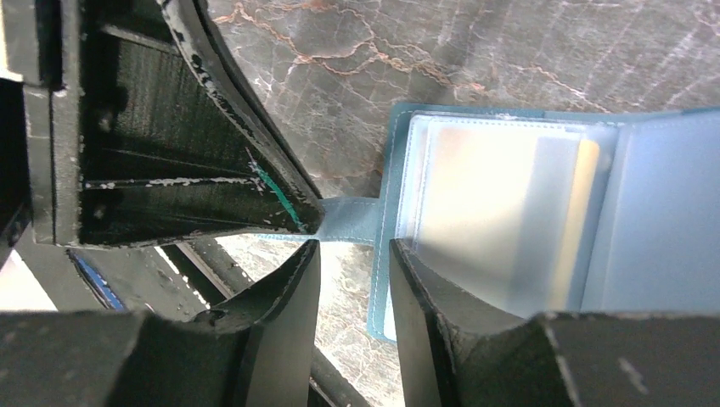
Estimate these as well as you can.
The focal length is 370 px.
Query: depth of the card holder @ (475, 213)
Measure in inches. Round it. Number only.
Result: 5
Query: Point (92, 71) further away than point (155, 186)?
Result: No.
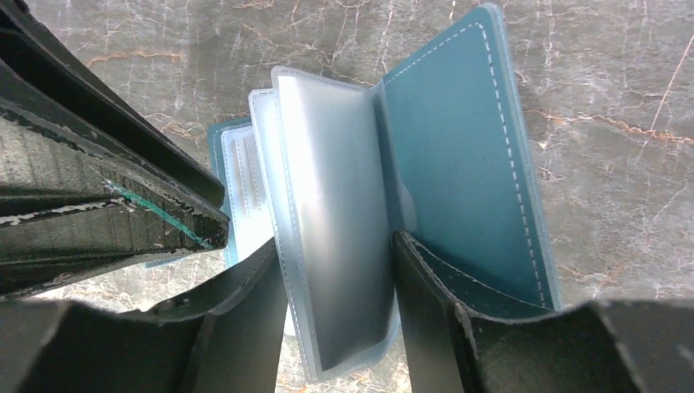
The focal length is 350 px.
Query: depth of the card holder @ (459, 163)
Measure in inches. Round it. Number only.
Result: 4
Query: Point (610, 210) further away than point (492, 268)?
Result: Yes.
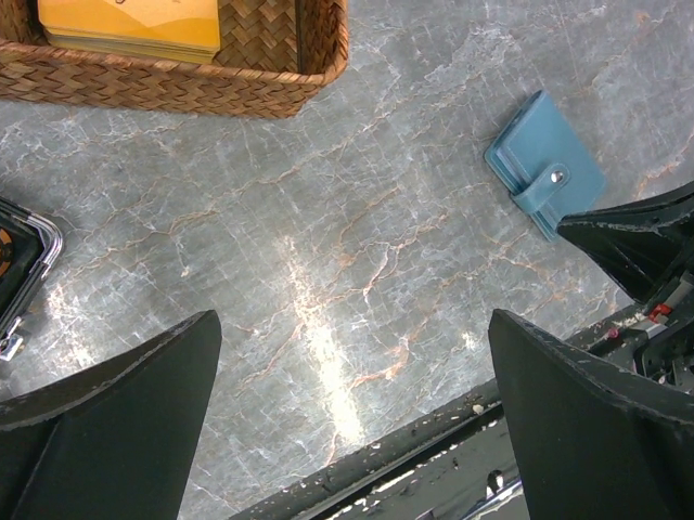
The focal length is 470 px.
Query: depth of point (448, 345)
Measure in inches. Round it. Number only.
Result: 14
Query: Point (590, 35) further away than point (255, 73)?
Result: Yes.
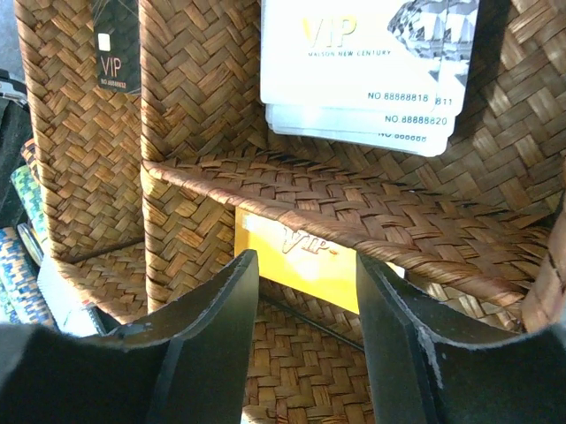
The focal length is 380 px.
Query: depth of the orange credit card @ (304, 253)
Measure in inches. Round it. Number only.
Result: 8
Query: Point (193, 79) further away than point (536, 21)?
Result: Yes.
